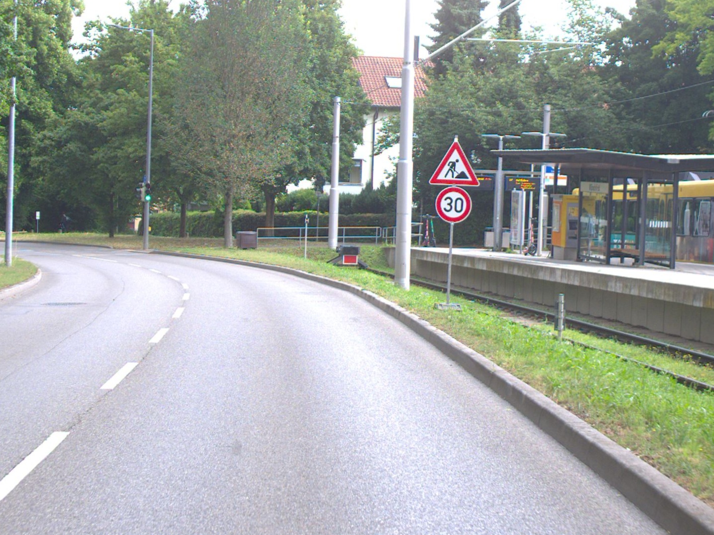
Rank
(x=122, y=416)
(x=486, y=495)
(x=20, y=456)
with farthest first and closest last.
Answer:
(x=122, y=416) → (x=20, y=456) → (x=486, y=495)

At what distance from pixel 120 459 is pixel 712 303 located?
20.0 meters

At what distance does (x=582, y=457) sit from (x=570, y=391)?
2601mm

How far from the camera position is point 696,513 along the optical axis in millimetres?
8120

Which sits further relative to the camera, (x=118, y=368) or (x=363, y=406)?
(x=118, y=368)

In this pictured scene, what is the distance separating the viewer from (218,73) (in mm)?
68724

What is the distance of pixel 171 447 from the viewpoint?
11451 millimetres

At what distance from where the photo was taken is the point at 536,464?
1076cm

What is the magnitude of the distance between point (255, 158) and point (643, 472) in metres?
63.8

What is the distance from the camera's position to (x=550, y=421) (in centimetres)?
1263

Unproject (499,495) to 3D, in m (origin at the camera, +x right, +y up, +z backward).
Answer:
(0.79, -1.26, -9.59)

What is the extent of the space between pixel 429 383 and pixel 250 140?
183ft

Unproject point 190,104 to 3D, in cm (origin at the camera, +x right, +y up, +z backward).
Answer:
(-701, 684, -7244)

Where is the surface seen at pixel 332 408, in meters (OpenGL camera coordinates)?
(-0.19, -1.13, -13.81)

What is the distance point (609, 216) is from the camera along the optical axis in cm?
4811

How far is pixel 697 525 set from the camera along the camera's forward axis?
26.3 ft

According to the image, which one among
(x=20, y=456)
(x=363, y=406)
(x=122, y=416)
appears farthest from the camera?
(x=363, y=406)

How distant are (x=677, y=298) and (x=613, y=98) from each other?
49.2 metres

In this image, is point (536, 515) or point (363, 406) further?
point (363, 406)

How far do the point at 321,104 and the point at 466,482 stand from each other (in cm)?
6196

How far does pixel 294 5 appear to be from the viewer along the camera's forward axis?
243ft

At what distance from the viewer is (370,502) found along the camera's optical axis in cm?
938

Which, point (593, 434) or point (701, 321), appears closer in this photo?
point (593, 434)
